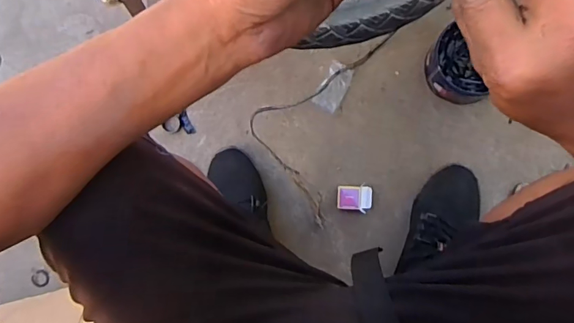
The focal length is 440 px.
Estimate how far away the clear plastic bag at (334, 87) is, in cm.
77.1
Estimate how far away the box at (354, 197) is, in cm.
75.6
